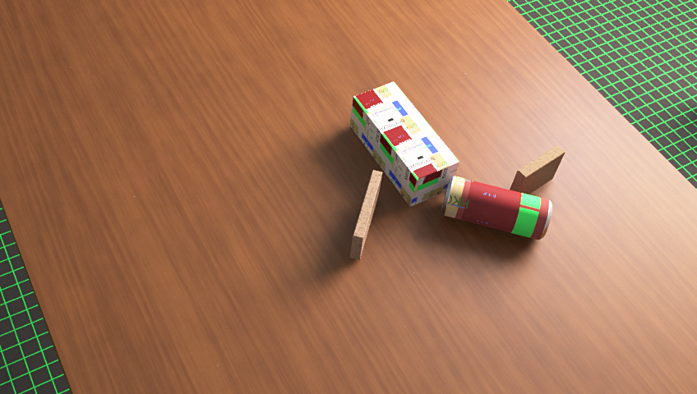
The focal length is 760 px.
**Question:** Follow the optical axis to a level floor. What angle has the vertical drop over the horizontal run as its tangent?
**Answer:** 53°

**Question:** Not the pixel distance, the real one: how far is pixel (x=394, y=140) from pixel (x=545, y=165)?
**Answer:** 200 mm

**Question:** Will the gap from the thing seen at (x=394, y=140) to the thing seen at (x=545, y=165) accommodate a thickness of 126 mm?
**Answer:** nope

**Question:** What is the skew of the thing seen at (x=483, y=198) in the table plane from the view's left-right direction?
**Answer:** 15°

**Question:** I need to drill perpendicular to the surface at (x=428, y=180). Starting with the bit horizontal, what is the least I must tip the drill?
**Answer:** 0°

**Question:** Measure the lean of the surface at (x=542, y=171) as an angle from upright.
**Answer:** 1°

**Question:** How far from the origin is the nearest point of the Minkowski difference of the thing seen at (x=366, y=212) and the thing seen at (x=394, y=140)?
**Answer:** 28 mm

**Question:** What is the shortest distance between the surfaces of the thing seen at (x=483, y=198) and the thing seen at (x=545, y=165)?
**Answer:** 8 mm

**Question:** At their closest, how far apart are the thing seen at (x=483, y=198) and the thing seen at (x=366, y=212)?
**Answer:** 85 mm

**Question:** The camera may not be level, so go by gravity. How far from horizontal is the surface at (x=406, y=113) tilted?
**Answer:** 0°

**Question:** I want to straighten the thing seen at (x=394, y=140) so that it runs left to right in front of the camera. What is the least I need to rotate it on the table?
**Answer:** 60°

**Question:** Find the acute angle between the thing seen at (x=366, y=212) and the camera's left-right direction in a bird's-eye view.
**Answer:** 76°

